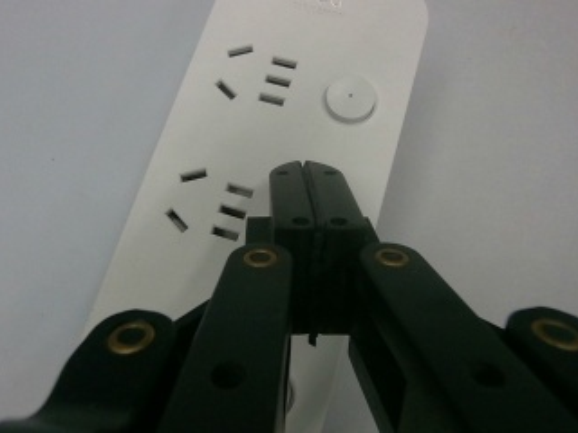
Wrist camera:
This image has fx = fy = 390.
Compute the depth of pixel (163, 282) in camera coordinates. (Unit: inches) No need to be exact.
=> 4 inches.
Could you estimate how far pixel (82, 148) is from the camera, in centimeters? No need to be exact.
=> 15 centimeters.
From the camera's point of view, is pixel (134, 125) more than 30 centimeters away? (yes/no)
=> No.
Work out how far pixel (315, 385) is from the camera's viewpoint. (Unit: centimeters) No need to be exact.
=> 9 centimeters.
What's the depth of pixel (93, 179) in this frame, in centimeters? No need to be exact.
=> 14 centimeters.
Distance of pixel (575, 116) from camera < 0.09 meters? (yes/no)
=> No.
